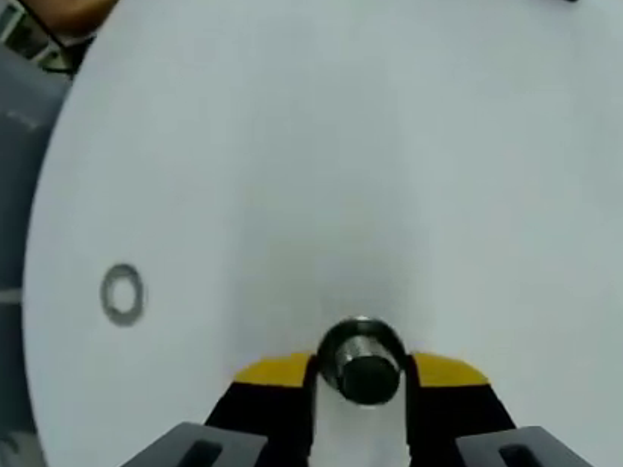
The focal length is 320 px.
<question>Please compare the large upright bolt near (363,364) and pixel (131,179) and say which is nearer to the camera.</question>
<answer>the large upright bolt near (363,364)</answer>
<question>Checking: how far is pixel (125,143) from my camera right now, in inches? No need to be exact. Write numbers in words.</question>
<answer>seven inches</answer>
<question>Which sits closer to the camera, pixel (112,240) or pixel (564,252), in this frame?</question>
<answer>pixel (564,252)</answer>
